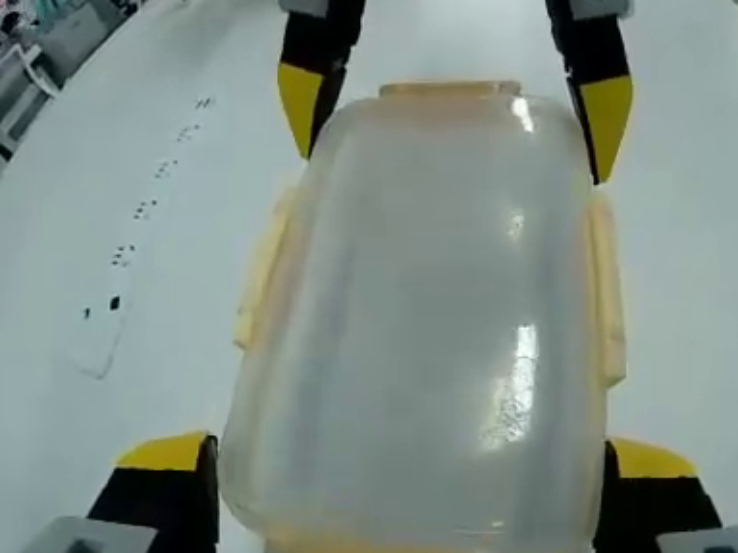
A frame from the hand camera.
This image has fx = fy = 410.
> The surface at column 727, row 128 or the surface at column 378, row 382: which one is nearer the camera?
the surface at column 378, row 382
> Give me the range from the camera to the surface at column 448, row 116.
0.175 metres
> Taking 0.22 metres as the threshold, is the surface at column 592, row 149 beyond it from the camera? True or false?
false
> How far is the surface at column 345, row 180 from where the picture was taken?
0.179 metres
